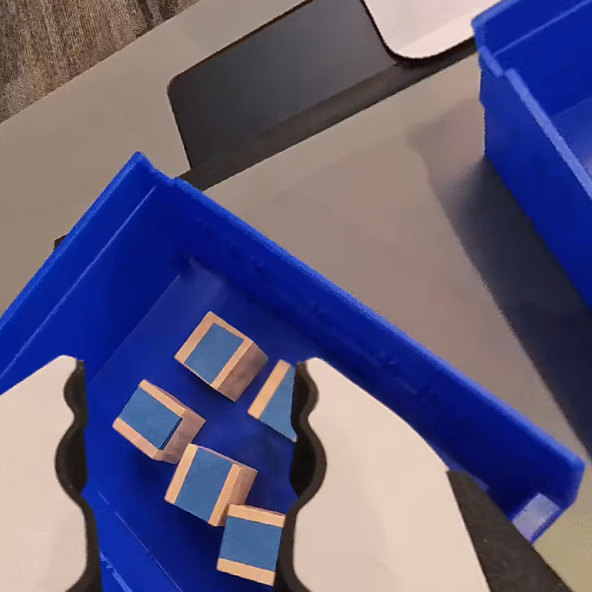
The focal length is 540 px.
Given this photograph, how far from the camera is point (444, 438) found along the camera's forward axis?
31.4 centimetres

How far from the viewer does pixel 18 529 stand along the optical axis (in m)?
0.067

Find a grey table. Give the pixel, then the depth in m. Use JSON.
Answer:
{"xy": [353, 199], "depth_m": 0.407}

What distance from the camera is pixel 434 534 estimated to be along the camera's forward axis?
0.262 ft

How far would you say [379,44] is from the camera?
0.452 m

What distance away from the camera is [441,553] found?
0.077 meters

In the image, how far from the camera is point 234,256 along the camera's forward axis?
0.341 metres

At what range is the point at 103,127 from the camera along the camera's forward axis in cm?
49.0

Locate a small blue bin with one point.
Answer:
(249, 269)
